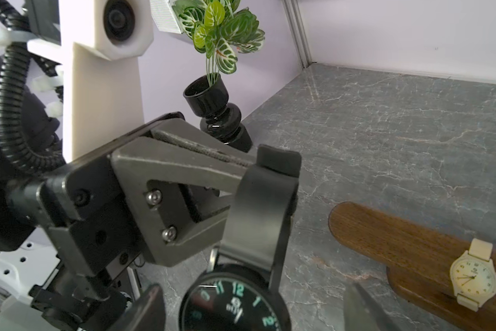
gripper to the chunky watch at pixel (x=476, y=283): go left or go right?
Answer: right
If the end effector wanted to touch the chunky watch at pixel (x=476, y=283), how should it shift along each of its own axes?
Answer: right: 186mm, down: 101mm and forward: 88mm
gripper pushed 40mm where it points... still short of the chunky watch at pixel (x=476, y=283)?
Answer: yes
